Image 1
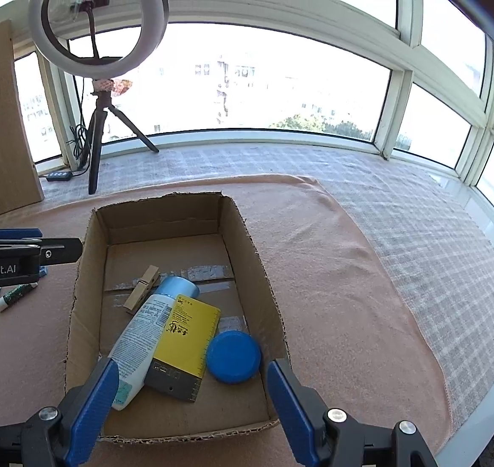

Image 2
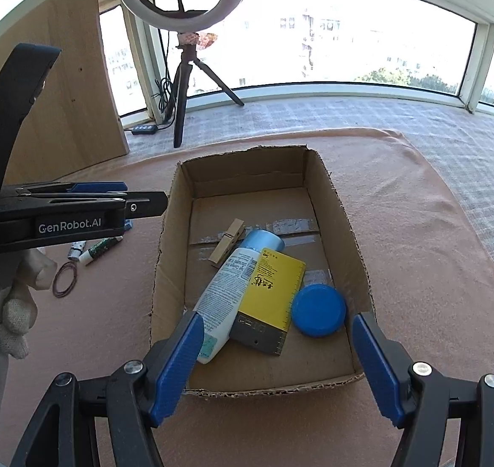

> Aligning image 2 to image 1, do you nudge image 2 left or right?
Left.
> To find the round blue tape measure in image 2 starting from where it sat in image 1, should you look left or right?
Right.
